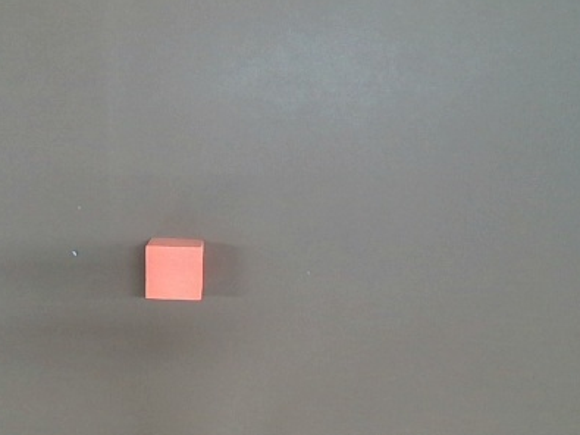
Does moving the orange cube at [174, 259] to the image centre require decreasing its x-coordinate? No
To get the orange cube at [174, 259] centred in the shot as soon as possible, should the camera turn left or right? Left
